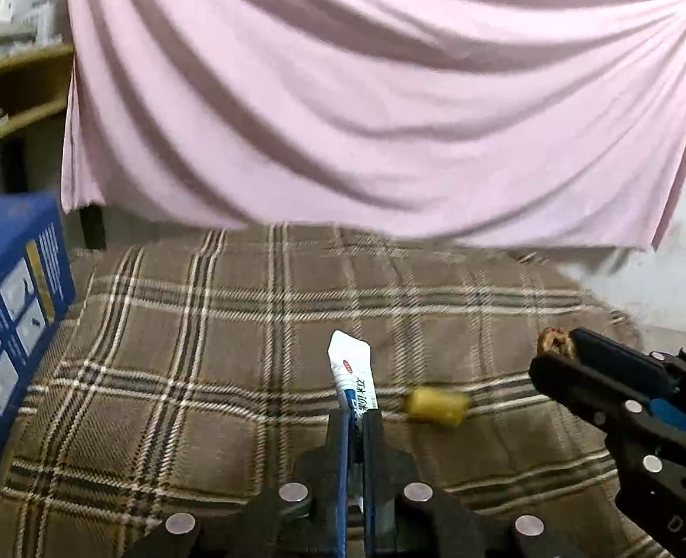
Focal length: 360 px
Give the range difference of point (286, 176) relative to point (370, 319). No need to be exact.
Estimated 0.56 m.
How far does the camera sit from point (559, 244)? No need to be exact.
0.94 m or so.
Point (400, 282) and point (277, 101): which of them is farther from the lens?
Farther: point (277, 101)
